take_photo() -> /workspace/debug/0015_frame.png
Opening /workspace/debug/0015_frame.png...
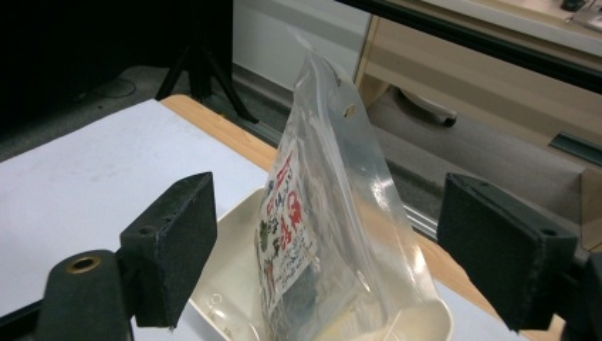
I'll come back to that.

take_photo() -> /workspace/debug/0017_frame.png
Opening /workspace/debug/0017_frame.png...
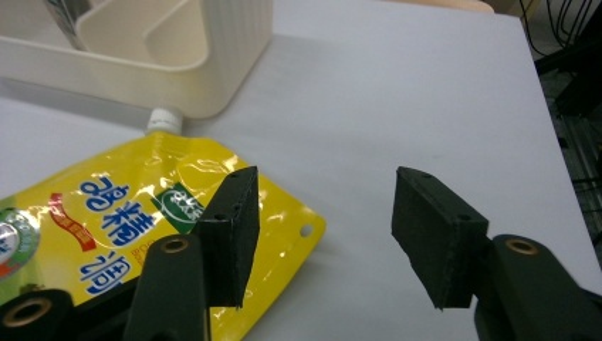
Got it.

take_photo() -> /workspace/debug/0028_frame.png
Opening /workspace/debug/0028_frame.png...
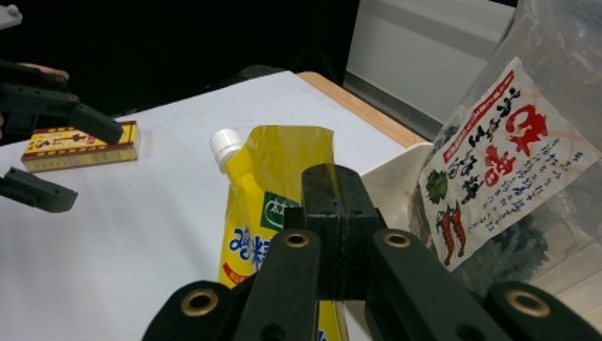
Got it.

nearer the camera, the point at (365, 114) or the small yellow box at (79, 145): the small yellow box at (79, 145)
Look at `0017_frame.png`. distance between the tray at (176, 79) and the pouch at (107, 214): 8.7 centimeters
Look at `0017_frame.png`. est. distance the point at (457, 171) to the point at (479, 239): 13.7 centimeters
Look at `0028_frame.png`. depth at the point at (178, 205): 35.0 centimeters
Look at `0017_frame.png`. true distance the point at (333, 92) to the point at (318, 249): 12.7 centimeters
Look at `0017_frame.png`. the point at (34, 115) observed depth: 23.0 centimeters
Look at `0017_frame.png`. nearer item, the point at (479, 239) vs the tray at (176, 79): the point at (479, 239)
